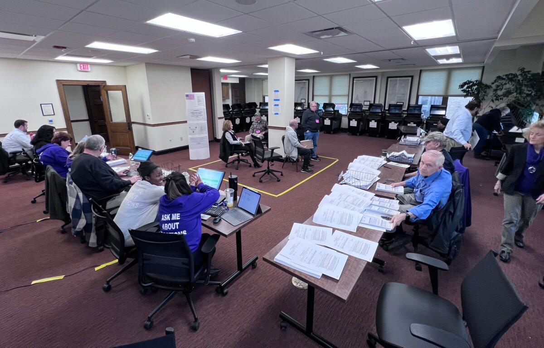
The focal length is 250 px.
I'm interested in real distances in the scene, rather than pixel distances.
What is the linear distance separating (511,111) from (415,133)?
2695 mm

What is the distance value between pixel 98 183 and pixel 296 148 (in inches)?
151

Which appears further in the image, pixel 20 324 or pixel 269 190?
pixel 269 190

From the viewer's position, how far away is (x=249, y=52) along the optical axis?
17.8 feet

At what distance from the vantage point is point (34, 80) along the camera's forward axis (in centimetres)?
623

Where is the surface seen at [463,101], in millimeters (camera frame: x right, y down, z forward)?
(6978, -2620, 8922)

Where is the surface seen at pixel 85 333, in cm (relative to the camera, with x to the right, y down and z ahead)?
(-152, 130, 199)

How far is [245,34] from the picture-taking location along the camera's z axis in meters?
3.79

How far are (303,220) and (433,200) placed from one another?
180cm

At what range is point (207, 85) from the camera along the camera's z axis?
9062mm

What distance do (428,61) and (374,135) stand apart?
133 inches

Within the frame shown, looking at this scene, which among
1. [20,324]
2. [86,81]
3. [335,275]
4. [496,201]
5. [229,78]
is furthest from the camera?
[229,78]

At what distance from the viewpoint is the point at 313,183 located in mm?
5121

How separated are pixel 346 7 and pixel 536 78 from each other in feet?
21.2

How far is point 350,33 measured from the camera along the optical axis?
3852mm

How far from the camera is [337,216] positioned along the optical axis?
6.81ft

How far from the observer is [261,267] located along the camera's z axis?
8.90 feet

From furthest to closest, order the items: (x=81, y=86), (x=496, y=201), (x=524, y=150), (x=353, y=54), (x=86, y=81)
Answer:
(x=81, y=86)
(x=86, y=81)
(x=353, y=54)
(x=496, y=201)
(x=524, y=150)

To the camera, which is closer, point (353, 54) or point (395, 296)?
point (395, 296)

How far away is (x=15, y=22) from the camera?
300 centimetres

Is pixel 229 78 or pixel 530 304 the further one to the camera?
pixel 229 78

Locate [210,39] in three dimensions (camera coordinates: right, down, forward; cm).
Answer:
(-101, -222, 405)

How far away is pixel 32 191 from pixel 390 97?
11755mm
